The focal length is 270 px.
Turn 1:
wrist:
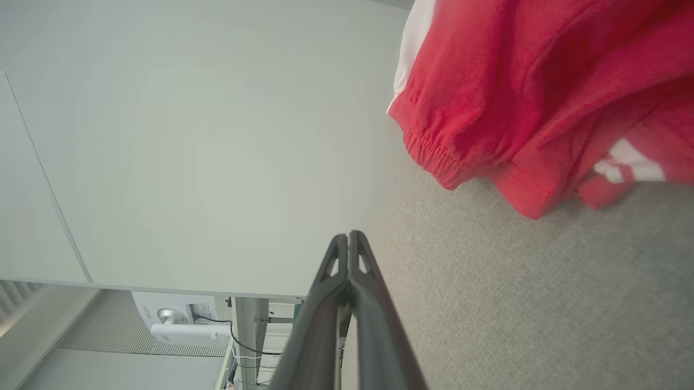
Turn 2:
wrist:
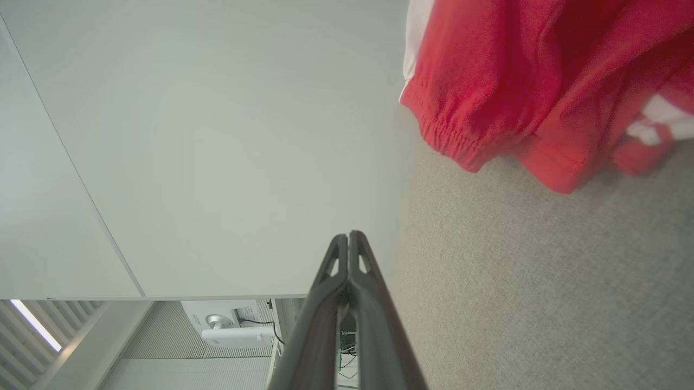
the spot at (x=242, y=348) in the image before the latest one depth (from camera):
117.9 centimetres
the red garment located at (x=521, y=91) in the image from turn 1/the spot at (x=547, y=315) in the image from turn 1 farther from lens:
the spot at (x=547, y=315) in the image from turn 1
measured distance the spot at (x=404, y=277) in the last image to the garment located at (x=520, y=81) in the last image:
39.9 centimetres
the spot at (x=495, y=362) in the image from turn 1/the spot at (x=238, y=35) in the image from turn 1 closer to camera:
the spot at (x=495, y=362) in the image from turn 1
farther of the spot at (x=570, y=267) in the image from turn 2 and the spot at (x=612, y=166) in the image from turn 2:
the spot at (x=570, y=267) in the image from turn 2
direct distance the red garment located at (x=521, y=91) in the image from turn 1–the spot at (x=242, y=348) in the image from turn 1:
135.4 centimetres
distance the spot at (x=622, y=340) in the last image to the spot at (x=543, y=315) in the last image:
4.5 centimetres
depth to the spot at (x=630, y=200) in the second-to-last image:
11.3 centimetres
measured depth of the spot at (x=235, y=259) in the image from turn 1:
89.0 centimetres
